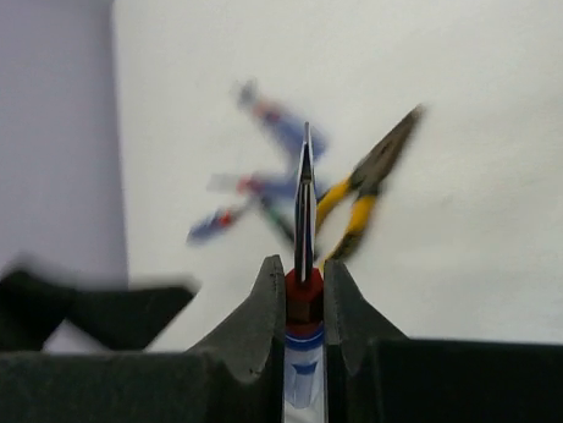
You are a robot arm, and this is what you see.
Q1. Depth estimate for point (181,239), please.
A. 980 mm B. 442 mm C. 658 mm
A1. C.

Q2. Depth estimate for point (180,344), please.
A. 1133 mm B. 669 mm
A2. B.

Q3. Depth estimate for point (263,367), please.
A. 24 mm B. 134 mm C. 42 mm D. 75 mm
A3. D.

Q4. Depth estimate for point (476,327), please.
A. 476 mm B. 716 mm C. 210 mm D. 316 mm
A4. D.

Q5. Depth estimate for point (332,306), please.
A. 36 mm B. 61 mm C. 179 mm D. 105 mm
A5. D.

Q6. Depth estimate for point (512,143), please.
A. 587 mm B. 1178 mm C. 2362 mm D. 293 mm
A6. D.

